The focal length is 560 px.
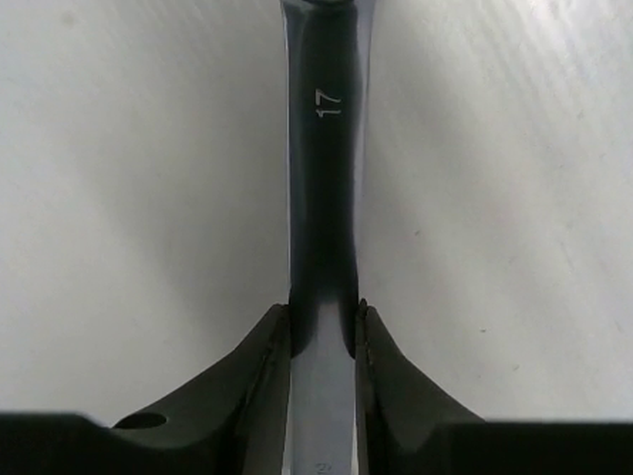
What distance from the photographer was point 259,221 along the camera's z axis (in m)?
0.169

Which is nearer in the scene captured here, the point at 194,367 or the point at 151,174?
the point at 151,174

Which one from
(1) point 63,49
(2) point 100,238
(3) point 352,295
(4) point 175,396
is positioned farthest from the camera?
(2) point 100,238

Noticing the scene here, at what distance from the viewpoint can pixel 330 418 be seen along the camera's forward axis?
15.6 centimetres

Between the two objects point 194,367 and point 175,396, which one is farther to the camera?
point 194,367

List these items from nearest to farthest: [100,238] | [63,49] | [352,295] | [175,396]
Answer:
[175,396], [352,295], [63,49], [100,238]

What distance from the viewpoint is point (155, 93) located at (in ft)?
0.511

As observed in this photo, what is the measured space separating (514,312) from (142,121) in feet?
0.408

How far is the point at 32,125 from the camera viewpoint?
165 millimetres

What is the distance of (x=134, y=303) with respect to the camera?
18.9 centimetres

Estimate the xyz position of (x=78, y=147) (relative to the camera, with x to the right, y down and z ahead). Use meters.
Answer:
(-0.069, -0.026, 0.166)

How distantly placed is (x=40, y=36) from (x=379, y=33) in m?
0.090

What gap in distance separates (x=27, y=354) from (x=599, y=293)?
197 millimetres

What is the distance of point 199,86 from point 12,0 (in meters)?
0.052

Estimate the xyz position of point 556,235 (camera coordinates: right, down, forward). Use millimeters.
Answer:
(70, -1, 158)

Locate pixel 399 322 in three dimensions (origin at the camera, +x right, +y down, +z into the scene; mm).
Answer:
(27, 27, 178)

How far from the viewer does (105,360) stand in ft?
0.662

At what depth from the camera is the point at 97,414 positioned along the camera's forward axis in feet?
0.706

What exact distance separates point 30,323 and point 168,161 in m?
0.085

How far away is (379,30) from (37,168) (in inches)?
4.26

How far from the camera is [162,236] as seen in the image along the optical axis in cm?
17.6

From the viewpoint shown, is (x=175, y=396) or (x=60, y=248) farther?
(x=60, y=248)

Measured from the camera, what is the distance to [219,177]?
16.4 cm
